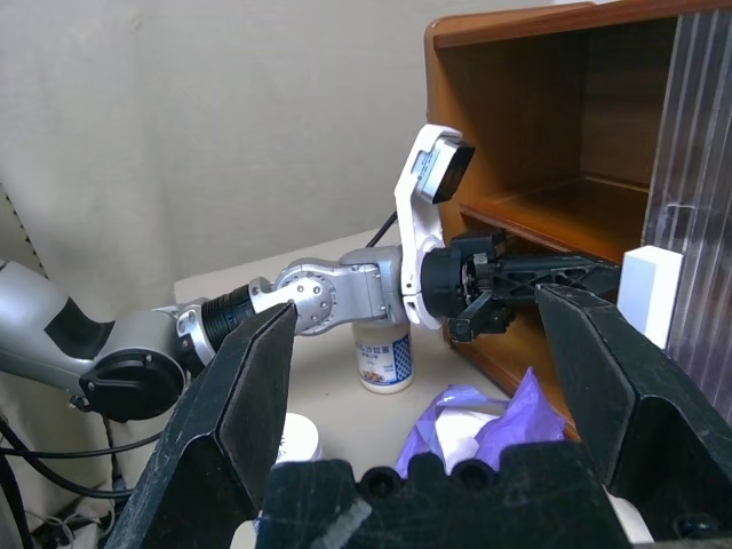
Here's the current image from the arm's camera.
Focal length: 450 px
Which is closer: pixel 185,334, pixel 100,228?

pixel 185,334

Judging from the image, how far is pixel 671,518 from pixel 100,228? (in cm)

75.3 cm

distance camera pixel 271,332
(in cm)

8.7 cm

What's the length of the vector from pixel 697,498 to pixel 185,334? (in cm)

28.0 cm

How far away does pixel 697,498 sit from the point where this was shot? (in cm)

5.9 cm

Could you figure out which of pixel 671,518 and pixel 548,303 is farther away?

pixel 548,303

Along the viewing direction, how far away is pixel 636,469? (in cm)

6.9 cm

